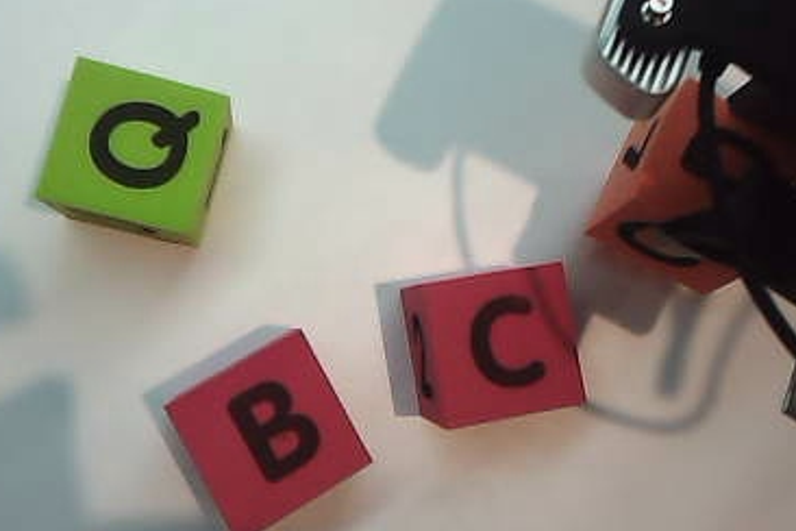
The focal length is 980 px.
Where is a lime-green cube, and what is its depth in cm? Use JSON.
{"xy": [133, 149], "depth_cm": 32.8}
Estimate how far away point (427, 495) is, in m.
0.377
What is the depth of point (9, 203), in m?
0.368
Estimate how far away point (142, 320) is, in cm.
36.9
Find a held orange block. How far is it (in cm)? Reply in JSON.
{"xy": [670, 207], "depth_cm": 32.3}
